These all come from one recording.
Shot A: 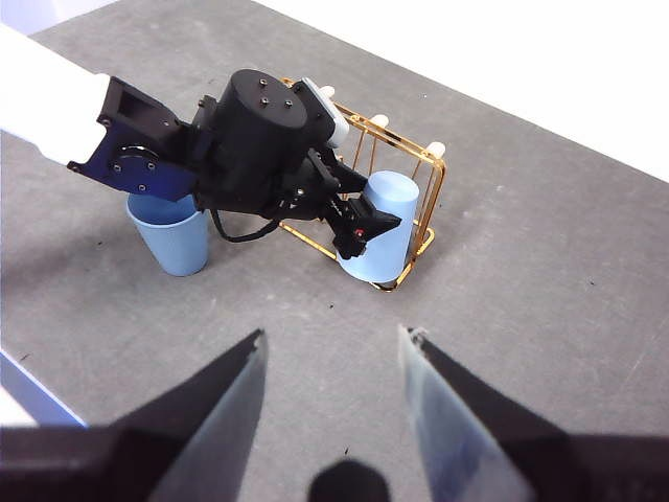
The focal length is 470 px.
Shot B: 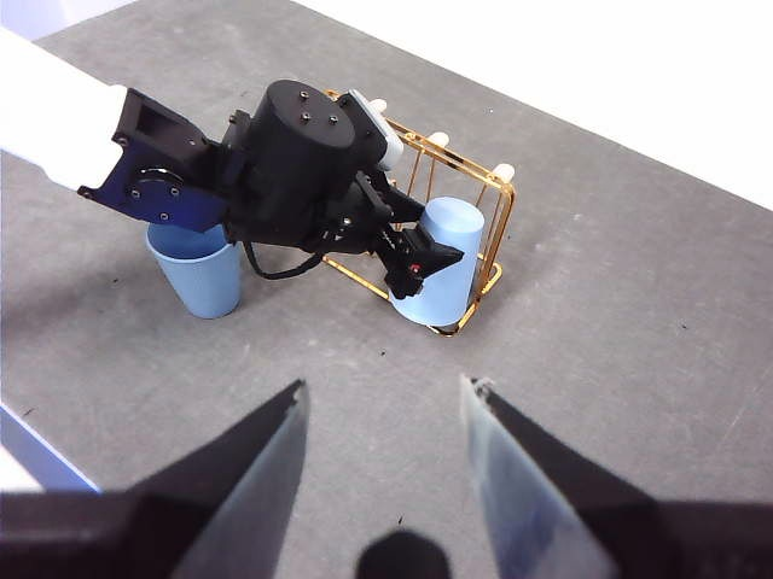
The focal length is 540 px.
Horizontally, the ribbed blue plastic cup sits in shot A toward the left.
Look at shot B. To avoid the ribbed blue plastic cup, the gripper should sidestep right.
